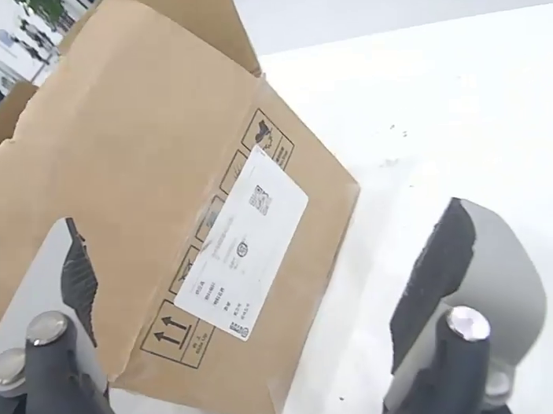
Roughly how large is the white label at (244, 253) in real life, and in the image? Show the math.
Actual span ≈ 12.5 cm
Edges: (209, 322), (286, 174)
Span in the image = √((286 - 209)² + (322 - 174)²) = 167 px
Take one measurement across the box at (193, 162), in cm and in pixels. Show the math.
Actual span ≈ 26.3 cm
Edges: (29, 103), (349, 218)
Span in the image = √((349 - 29)² + (218 - 103)²) = 340 px
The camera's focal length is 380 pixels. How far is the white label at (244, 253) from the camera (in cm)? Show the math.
Depth = focal length · actual span / span in the image = 380 · 12.5 / 167 = 28.4 cm
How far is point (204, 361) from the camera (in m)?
0.256
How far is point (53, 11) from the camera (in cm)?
625.4
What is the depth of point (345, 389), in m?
0.286
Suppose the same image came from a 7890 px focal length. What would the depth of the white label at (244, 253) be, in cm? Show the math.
Depth = focal length · actual span / span in the image = 7890 · 12.5 / 167 = 590.6 cm
